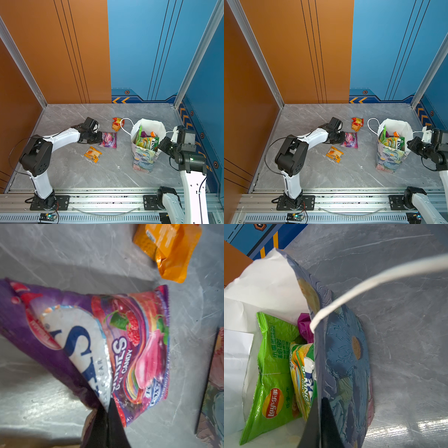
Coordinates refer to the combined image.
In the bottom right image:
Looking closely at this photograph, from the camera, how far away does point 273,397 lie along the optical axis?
181 millimetres

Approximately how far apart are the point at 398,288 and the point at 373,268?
0.085 metres

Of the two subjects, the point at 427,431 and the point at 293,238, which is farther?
the point at 293,238

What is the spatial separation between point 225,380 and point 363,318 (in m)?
0.311

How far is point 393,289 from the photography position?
32.1cm

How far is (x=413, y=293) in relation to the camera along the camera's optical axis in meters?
0.304

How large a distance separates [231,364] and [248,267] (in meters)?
0.146

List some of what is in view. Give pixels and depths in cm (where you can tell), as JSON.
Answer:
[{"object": "yellow-green bag", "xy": [302, 371], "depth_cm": 16.6}, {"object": "purple packet", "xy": [303, 324]}]

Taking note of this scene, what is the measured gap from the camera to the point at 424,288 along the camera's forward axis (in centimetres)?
29.8

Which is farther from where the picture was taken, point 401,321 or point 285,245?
point 285,245

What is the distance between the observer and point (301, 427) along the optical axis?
0.669 ft

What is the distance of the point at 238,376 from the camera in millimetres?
188

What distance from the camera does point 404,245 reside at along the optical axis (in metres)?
0.324

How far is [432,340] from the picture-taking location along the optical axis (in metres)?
0.281

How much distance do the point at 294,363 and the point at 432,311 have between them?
0.963 feet

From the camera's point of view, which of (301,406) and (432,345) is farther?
(432,345)

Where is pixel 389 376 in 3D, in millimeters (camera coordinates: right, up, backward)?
(117, -84, -300)

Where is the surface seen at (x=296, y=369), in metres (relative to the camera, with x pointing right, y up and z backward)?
(-0.059, -0.046, -0.180)
